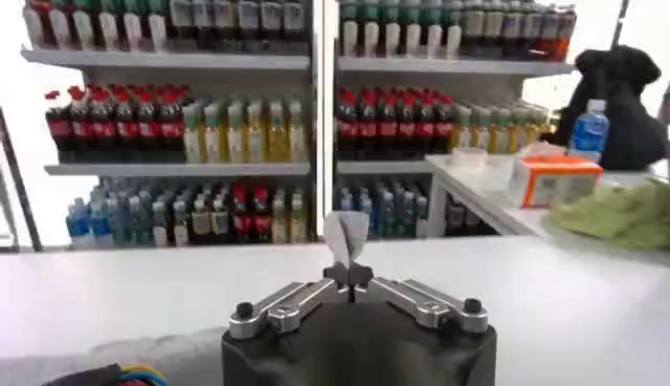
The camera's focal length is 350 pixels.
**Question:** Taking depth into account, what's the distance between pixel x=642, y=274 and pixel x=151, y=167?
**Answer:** ~1.283 m

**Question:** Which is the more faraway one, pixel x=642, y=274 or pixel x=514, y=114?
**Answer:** Pixel x=514, y=114 is the more distant one.

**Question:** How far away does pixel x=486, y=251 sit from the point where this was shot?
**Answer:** Somewhere near 0.521 m.

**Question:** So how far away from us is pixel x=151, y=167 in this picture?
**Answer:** I'd estimate 1.170 m.

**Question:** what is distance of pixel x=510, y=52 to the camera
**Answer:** It's 1.258 m away.

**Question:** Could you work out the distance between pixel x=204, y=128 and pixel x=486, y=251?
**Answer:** Around 1.019 m.

